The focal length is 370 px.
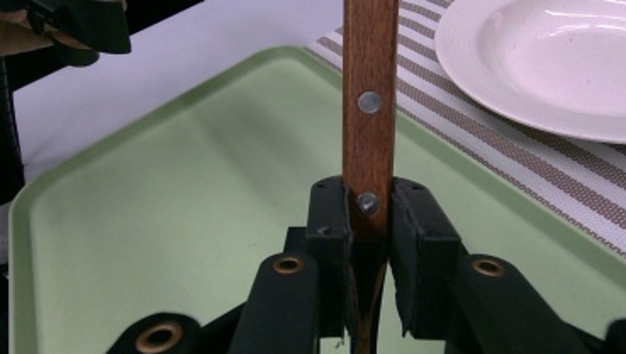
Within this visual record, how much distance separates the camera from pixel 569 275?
0.166 meters

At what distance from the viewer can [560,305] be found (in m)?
0.160

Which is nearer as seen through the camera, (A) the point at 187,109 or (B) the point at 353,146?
(B) the point at 353,146

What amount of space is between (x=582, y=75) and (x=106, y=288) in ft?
1.116

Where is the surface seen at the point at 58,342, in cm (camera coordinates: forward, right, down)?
(21.7, -14.6, 9.6)

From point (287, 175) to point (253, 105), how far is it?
0.092 m

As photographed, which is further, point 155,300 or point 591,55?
point 591,55

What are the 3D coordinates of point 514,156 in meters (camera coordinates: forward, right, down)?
(0.219, 0.123, -0.012)

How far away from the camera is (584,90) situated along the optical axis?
23.1 centimetres

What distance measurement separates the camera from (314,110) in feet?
0.957

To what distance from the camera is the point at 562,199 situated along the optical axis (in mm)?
193

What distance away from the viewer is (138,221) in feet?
0.869

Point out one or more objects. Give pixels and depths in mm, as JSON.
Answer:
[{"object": "brown wooden handle", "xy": [370, 95], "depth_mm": 84}]

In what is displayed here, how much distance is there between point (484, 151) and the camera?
227 millimetres

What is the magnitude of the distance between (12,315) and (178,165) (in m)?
0.135

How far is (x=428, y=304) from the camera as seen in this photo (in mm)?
72

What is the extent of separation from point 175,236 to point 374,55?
0.676ft

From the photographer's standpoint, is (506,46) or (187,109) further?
(187,109)
